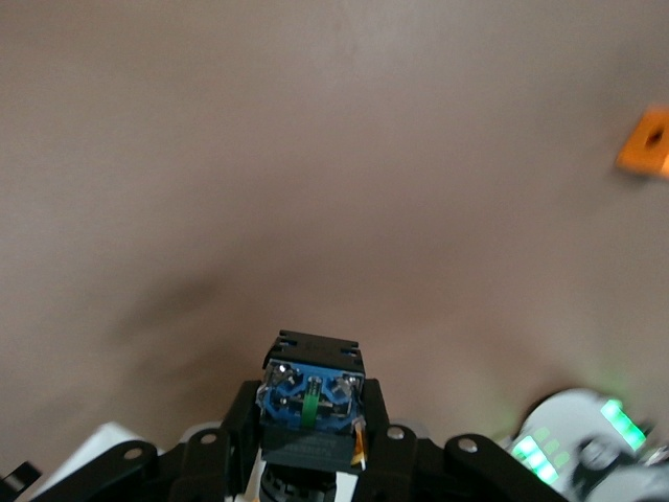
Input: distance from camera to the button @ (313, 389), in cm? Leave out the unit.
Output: 14.1
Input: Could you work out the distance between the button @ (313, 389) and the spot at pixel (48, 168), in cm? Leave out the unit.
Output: 50.9
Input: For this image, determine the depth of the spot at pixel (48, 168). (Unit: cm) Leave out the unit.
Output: 48.7
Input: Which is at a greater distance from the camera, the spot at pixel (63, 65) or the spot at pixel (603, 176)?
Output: spot at pixel (603, 176)
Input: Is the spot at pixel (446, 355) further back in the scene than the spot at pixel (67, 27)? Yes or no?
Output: Yes
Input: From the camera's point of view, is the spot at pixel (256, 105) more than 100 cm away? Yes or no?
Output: No
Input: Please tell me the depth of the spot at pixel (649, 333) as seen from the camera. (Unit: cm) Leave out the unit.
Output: 65.2
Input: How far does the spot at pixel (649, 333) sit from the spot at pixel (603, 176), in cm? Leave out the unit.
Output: 29.2
